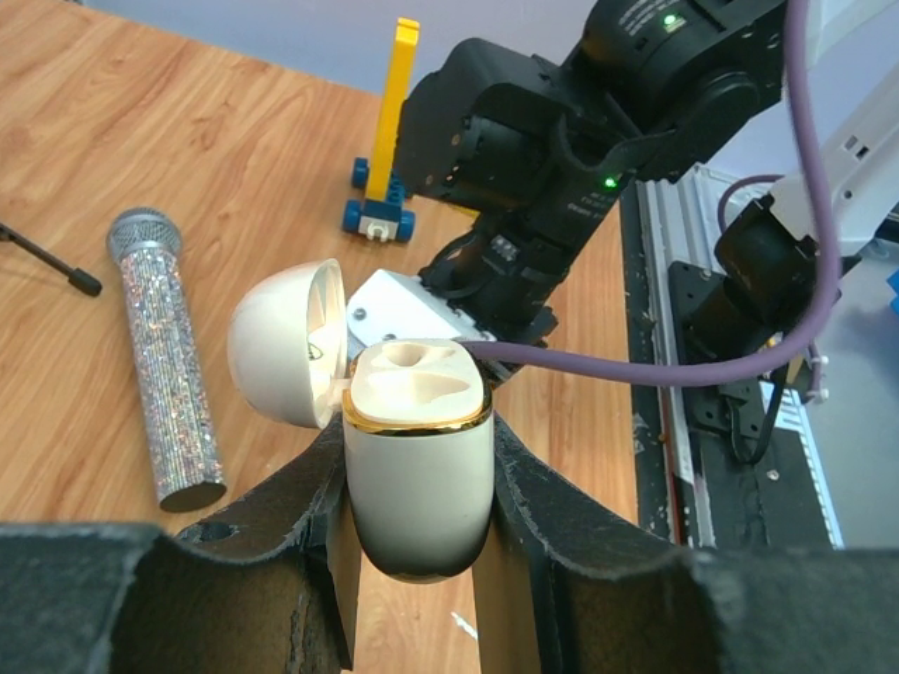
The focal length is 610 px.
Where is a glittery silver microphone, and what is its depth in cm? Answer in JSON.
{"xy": [145, 242], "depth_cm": 42.8}
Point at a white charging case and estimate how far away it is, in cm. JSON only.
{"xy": [409, 393], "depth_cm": 8.3}
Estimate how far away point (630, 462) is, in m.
0.460
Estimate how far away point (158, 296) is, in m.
0.404
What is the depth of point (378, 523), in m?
0.083
